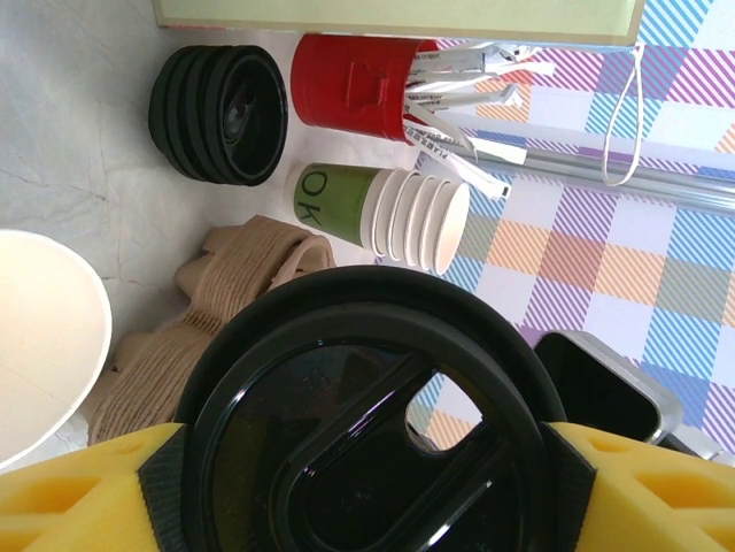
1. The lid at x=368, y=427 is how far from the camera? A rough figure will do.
9 cm or so.
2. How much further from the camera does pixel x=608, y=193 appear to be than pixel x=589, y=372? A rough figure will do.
Pixel x=608, y=193 is 63 cm farther back.
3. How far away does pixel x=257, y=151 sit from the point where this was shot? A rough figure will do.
Approximately 33 cm.
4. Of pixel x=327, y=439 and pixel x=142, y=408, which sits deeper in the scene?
Pixel x=142, y=408, I'd say.
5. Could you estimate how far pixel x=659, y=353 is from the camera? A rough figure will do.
Its depth is about 67 cm.
